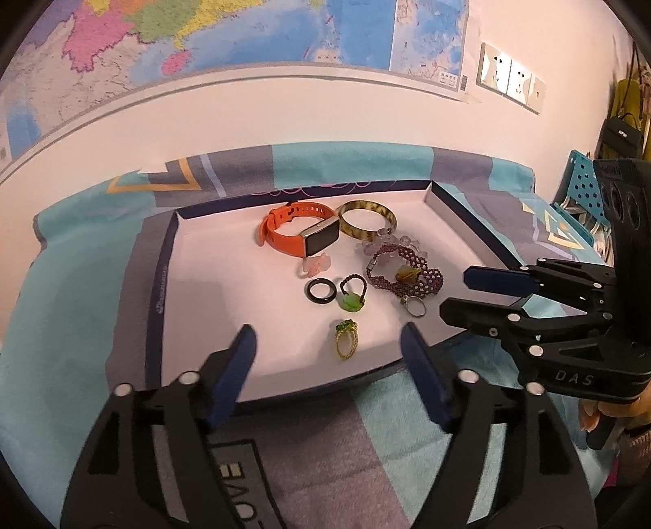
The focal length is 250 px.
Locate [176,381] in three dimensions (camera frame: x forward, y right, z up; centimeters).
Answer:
(6.6, -5.1, -4.0)

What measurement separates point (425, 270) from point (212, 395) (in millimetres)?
186

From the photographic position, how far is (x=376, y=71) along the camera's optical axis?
0.855 ft

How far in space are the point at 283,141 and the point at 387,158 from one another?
5.93 inches

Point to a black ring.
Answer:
(321, 291)

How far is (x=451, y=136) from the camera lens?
36.0 centimetres

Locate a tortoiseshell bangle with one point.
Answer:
(367, 219)

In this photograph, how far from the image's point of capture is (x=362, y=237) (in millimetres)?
231

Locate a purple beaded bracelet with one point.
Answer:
(407,272)

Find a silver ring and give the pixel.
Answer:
[414, 307]

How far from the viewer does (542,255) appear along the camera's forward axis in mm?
244

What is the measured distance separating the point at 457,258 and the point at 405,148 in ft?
0.68

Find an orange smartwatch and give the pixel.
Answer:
(303, 232)

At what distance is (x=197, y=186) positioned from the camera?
0.930 feet

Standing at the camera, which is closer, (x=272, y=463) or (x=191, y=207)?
(x=272, y=463)

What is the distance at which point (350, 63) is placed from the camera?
247 mm

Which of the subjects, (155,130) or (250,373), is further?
(155,130)

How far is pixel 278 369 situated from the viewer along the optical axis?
0.14m

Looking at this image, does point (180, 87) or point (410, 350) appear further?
point (180, 87)

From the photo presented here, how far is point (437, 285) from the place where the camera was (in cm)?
19.1

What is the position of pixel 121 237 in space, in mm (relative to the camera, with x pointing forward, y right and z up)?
(220, -245, 30)

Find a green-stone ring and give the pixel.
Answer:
(352, 293)

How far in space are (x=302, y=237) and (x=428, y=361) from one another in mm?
140
